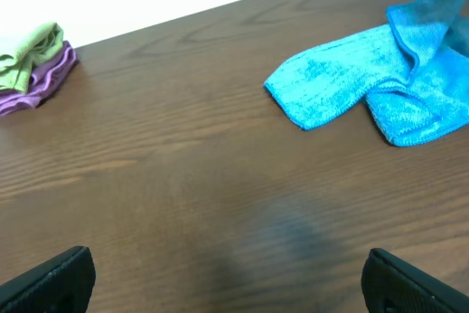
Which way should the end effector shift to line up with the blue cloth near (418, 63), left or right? The blue cloth near (418, 63)? right.
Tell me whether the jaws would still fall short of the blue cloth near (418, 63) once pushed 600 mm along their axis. Nope
